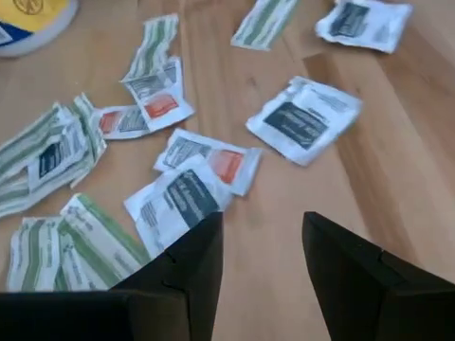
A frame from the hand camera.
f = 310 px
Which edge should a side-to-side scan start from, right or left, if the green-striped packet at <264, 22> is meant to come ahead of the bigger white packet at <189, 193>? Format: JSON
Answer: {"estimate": "right"}
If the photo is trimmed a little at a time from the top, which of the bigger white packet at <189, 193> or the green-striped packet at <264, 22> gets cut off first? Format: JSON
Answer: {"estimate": "the green-striped packet"}
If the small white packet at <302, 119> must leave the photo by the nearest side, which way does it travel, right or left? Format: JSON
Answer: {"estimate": "right"}
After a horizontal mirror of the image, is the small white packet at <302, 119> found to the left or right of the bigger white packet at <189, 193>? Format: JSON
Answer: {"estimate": "left"}
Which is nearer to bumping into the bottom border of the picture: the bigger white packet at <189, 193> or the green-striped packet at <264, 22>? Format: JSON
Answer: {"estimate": "the bigger white packet"}
